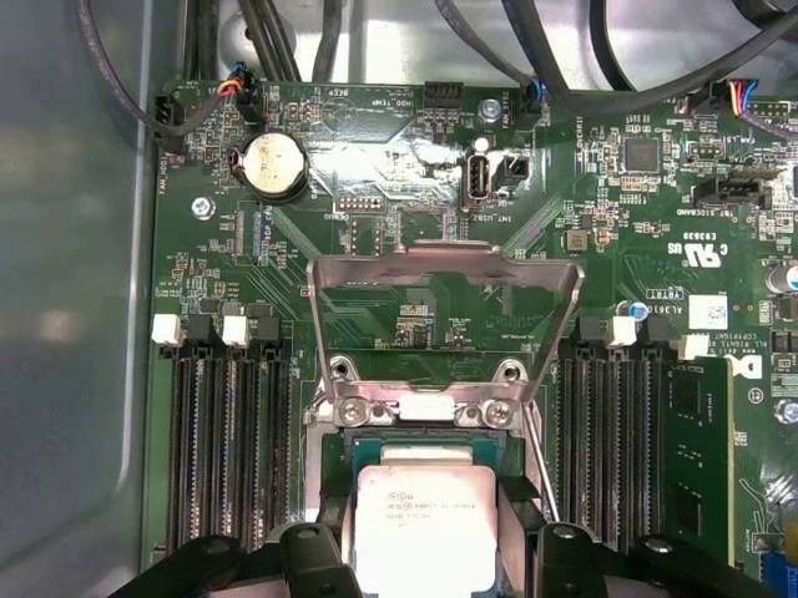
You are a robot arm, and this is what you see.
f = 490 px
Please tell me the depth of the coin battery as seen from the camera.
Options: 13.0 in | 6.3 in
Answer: 6.3 in
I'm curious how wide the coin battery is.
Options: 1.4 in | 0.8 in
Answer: 0.8 in
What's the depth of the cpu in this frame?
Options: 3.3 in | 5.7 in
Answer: 5.7 in
